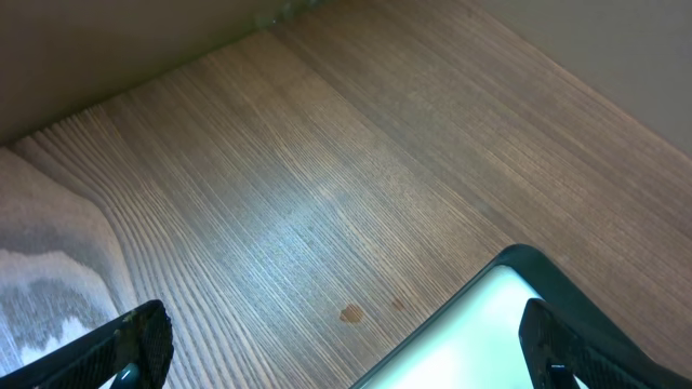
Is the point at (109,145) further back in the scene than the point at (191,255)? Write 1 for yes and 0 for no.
1
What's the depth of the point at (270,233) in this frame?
~13.2 inches
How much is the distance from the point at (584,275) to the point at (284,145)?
~12.9 inches
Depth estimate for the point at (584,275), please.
~13.1 inches
